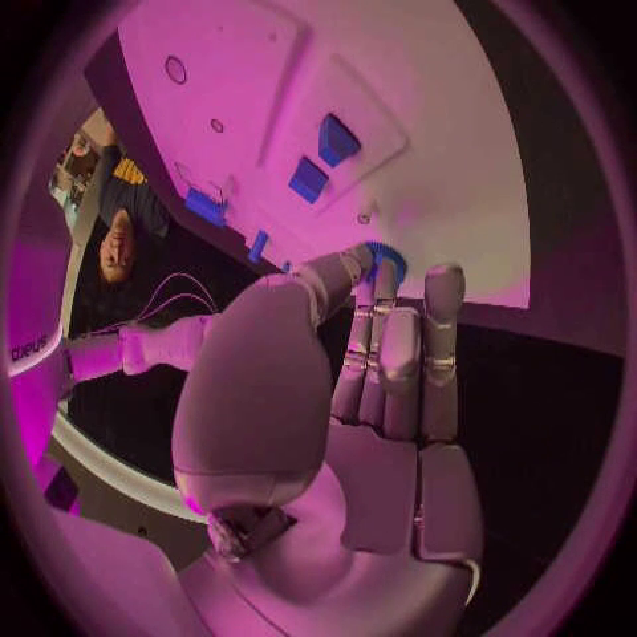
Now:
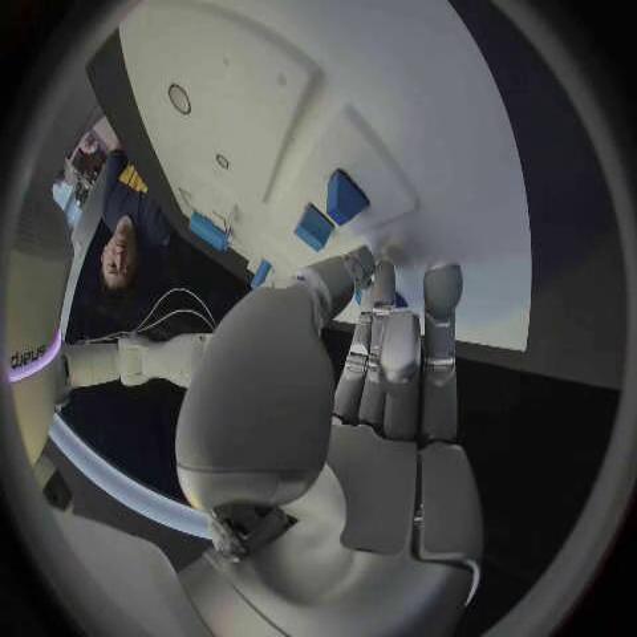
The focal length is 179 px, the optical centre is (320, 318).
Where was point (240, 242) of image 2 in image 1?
[237, 216]
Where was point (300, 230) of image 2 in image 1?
[294, 181]
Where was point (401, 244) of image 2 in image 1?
[395, 194]
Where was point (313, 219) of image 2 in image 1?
[307, 171]
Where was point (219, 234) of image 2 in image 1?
[216, 209]
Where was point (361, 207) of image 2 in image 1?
[353, 151]
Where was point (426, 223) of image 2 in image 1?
[419, 166]
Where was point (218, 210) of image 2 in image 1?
[214, 180]
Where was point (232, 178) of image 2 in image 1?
[227, 143]
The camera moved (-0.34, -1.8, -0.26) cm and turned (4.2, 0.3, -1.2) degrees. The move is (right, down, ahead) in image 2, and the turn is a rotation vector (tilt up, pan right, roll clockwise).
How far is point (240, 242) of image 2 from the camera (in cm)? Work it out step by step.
Same point in image 1: (237, 216)
Lens distortion: too large to triangulate
Depth by eye ≈ 25.9 cm
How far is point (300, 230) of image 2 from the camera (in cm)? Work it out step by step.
Same point in image 1: (294, 181)
Lens distortion: too large to triangulate
Depth by eye ≈ 10.9 cm
